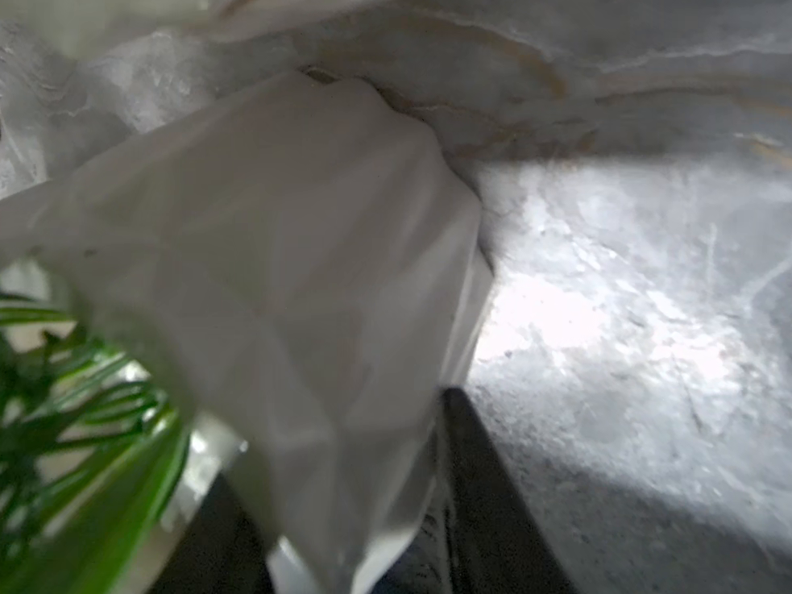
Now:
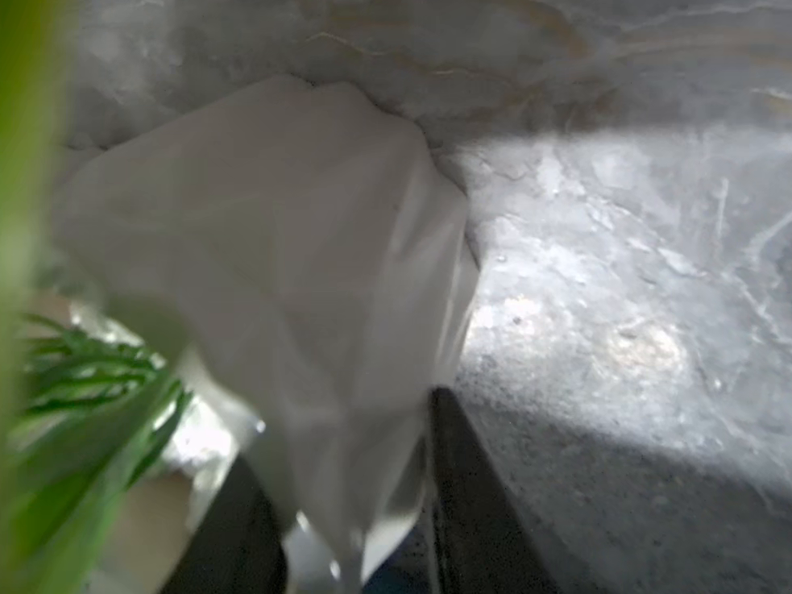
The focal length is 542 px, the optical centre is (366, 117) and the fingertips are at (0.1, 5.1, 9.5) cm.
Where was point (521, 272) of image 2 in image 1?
[511, 307]
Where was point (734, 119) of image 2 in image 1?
[720, 164]
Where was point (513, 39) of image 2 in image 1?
[494, 78]
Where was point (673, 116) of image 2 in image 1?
[656, 159]
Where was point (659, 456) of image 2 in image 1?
[656, 501]
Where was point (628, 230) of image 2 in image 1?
[615, 272]
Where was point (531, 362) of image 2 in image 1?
[524, 396]
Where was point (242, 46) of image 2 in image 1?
[241, 78]
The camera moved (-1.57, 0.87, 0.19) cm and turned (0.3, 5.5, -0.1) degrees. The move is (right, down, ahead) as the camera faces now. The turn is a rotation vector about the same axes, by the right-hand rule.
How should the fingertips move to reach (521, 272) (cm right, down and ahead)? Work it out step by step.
Same point in image 1: (511, 307)
Lens distortion: small
With the camera's turn undone = (511, 307) rotated by (-0.3, -5.5, 0.1) degrees = (456, 306)
Parallax in x = 456 - 521 = -65 px
Pixels from centre = 456 - 366 = 90 px
Depth = (focal length * move right - pixels from centre * move ahead) / parallax = (542 * (-1.57) - 90 * 0.19) / (-65) = (-850.94 - 17.1) / (-65) = -868.04 / (-65) = 13.4 cm
Right of the camera ~ 3.8 cm
Down from the camera ~ 3.6 cm
Offset = (right, down, depth) - fingertips = (3.8, 3.6, 13.4) - (0.1, 5.1, 9.5) = (3.7, -1.5, 3.9) cm
Between the fingers? no
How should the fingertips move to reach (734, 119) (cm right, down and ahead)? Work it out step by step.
Same point in image 1: (720, 164)
Lens distortion: small
With the camera's turn undone = (720, 164) rotated by (-0.3, -5.5, 0.1) degrees = (650, 165)
Parallax in x = 650 - 734 = -84 px
Pixels from centre = 650 - 366 = 284 px
Depth = (focal length * move right - pixels from centre * move ahead) / parallax = (542 * (-1.57) - 284 * 0.19) / (-84) = (-850.94 - 53.96) / (-84) = -904.9 / (-84) = 10.8 cm
Right of the camera = (x - centre x) * depth / focal length = (734 - 366) * 10.8 / 542 = 7.3 cm
Down from the camera = (y - centre y) * depth / focal length = (119 - 117) * 10.8 / 542 = 0.0 cm
Offset = (right, down, depth) - fingertips = (7.3, 0.0, 10.8) - (0.1, 5.1, 9.5) = (7.2, -5.1, 1.3) cm
Between the fingers? no
